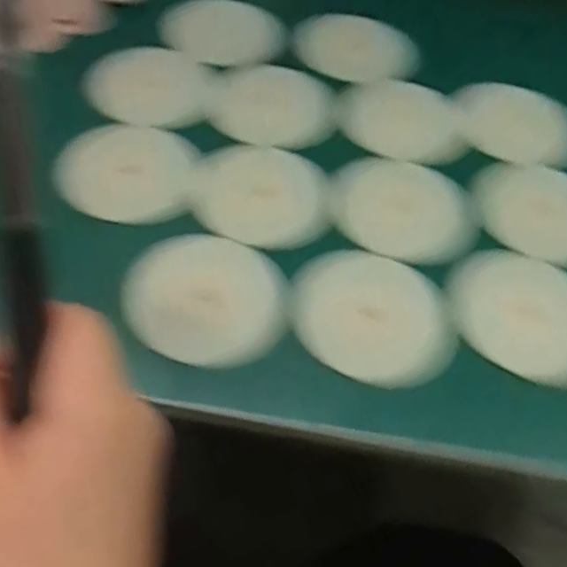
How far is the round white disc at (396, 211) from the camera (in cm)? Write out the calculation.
Edge pixels: (331, 191), (477, 232)
Actual size ≈ 10.3 cm
Apparent size = sqrt((477 - 331)^2 + (232 - 191)^2) = 152 px
Focal length ≈ 600 px
Distance from the camera = focal length * actual size / apparent size = 600 * 10.3 / 152 = 40.7 cm
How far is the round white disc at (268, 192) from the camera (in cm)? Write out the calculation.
Edge pixels: (192, 198), (327, 197)
Actual size ≈ 9.0 cm
Apparent size = sqrt((327 - 192)^2 + (198 - 197)^2) = 135 px
Distance from the camera = focal length * actual size / apparent size = 600 * 9.0 / 135 = 40.0 cm
